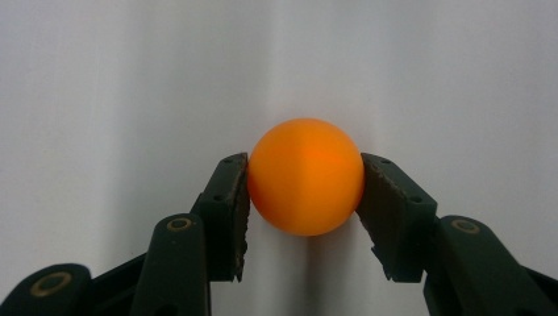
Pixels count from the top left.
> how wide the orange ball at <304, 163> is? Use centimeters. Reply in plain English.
Side to side, the width of the orange ball at <304, 163> is about 3.4 cm.
